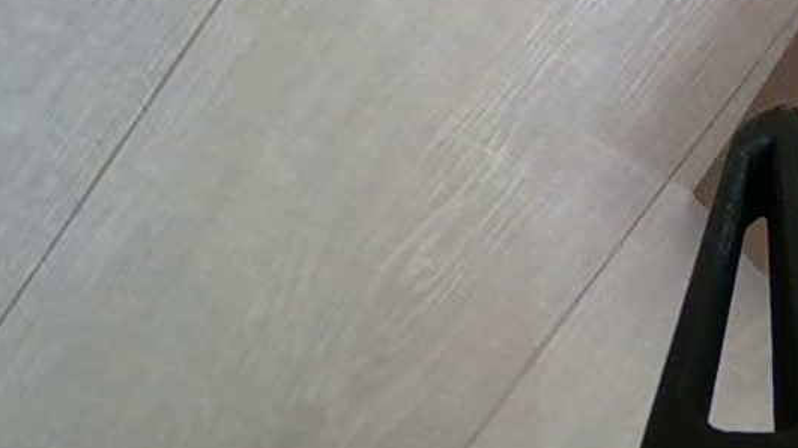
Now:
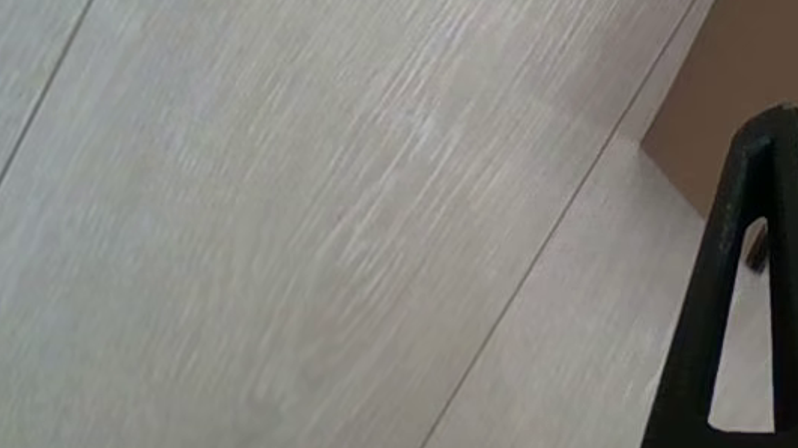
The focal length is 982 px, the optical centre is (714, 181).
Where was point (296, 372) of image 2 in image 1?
[347, 379]
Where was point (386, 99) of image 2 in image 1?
[465, 128]
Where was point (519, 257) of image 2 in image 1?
[568, 289]
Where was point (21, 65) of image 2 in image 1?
[140, 64]
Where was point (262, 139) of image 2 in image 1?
[347, 153]
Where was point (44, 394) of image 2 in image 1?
[111, 377]
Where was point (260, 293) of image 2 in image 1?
[324, 300]
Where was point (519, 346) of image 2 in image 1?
[557, 375]
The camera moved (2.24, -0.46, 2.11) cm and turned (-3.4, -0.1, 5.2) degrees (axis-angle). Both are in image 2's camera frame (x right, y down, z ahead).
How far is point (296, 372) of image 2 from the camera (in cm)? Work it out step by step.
In image 1: (347, 379)
Lens distortion: small
Corrected for the turn = (347, 379) rotated by (3.4, 0.1, -5.2) degrees = (370, 351)
Parallax in x = 370 - 296 = 74 px
Pixels from centre = 370 - 714 = -344 px
Depth = (focal length * move right - pixels from centre * move ahead) / parallax = (982 * 2.24 - (-344) * 2.11) / 74 = (2199.68 - (-725.84)) / 74 = 2925.52 / 74 = 39.5 cm
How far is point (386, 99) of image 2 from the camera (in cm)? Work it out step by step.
In image 1: (465, 128)
Lens distortion: small
Corrected for the turn = (465, 128) rotated by (3.4, 0.1, -5.2) degrees = (459, 92)
Parallax in x = 459 - 386 = 73 px
Pixels from centre = 459 - 714 = -255 px
Depth = (focal length * move right - pixels from centre * move ahead) / parallax = (982 * 2.24 - (-255) * 2.11) / 73 = (2199.68 - (-538.05)) / 73 = 2737.73 / 73 = 37.5 cm
